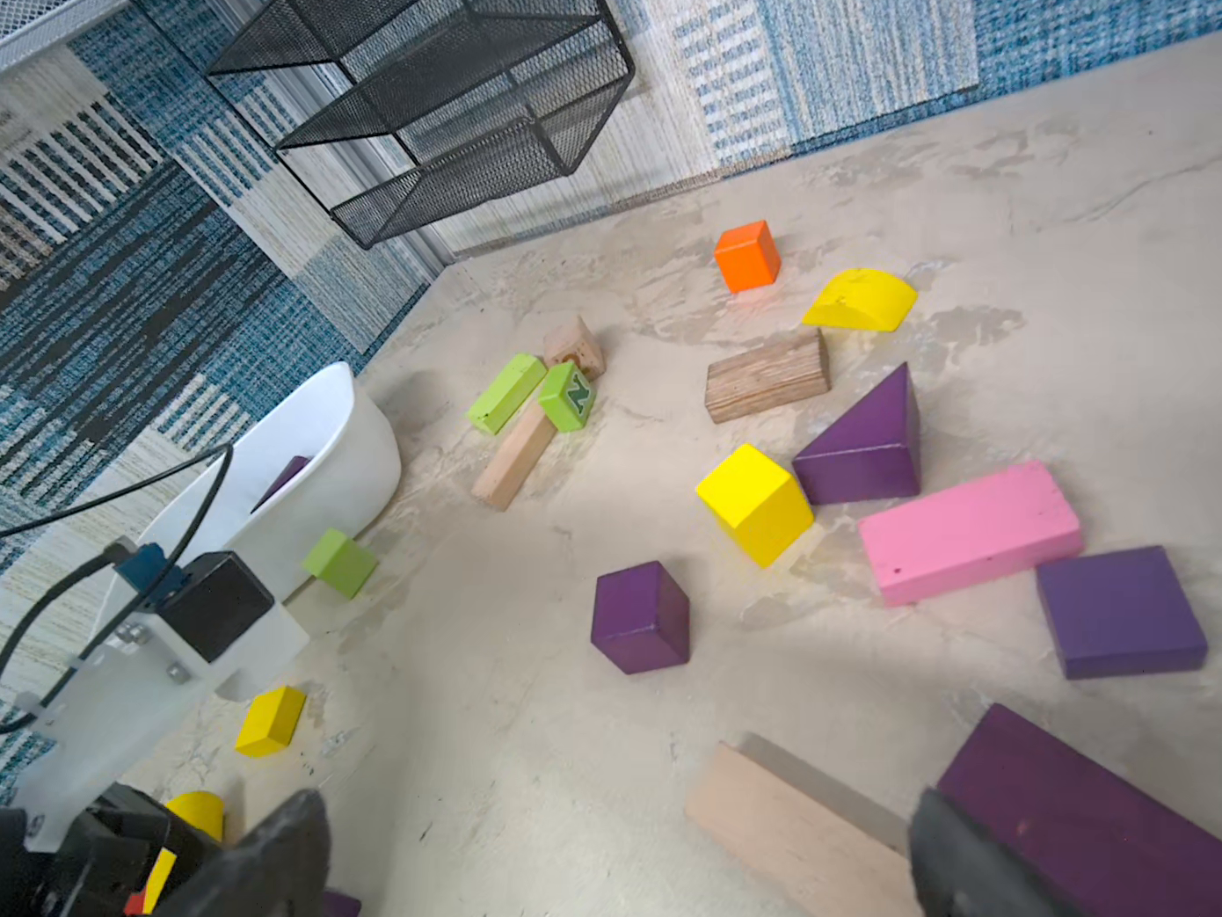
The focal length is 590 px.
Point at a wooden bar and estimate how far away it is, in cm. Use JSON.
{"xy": [802, 849], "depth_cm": 16.8}
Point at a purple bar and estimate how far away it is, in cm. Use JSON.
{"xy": [1110, 849], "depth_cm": 13.6}
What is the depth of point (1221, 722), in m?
0.15
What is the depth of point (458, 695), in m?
0.29
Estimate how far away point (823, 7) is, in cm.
39.9
